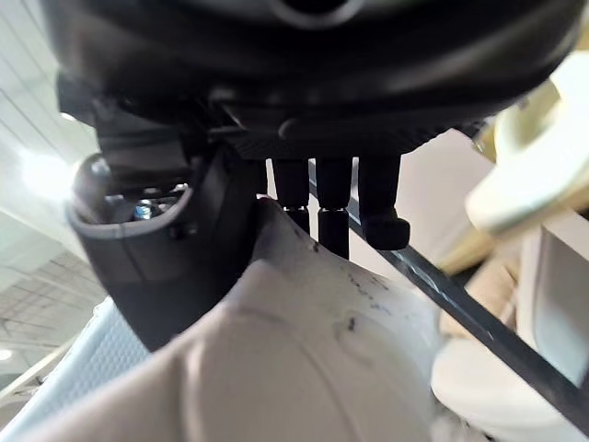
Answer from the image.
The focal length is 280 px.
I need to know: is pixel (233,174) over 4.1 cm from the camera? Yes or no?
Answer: Yes
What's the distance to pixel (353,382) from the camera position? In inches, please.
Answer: Its depth is about 3 in.
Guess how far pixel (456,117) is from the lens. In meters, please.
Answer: 0.05 m or so.
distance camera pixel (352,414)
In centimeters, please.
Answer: Approximately 7 cm.
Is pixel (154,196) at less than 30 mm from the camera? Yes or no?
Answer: No
